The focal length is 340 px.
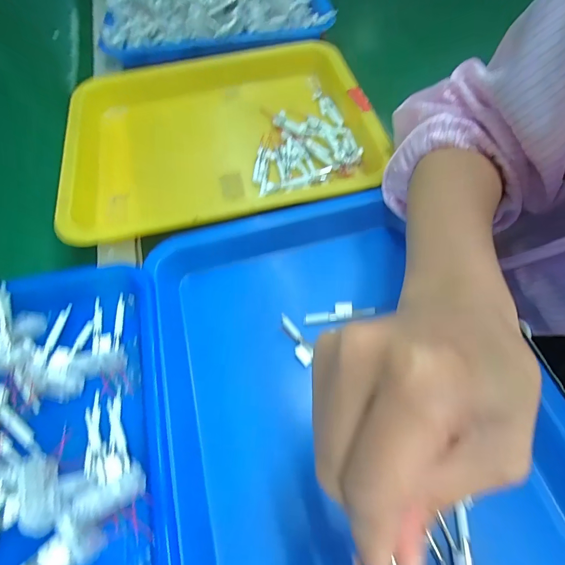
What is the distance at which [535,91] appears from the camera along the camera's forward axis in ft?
0.636

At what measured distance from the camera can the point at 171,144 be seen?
1.334ft

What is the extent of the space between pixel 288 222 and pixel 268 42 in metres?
0.313

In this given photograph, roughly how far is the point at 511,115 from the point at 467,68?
70mm

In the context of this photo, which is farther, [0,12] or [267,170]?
[0,12]

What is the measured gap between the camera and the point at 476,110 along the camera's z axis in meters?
0.228

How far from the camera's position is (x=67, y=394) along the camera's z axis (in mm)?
241

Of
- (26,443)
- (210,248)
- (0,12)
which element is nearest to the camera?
(26,443)

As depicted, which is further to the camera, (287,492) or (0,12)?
(0,12)

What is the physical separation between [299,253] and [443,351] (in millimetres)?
234

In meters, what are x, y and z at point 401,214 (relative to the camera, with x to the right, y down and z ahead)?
(0.107, -0.061, 0.306)

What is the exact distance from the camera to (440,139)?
246 millimetres

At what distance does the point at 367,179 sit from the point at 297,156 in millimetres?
92

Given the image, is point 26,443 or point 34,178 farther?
point 34,178

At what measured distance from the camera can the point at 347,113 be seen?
392mm

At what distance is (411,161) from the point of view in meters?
0.275

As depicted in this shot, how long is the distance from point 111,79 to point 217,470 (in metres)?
0.471

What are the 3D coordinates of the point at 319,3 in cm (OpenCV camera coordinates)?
(5.4, -40.7, 49.6)

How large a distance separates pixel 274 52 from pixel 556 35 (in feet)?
1.102

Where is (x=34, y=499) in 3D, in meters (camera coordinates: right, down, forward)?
(-0.134, 0.117, 0.184)

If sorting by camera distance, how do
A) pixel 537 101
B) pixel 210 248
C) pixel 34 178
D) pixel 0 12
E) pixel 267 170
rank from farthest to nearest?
1. pixel 34 178
2. pixel 0 12
3. pixel 267 170
4. pixel 210 248
5. pixel 537 101

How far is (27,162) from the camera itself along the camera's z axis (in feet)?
3.070

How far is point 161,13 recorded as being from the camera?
46.3cm
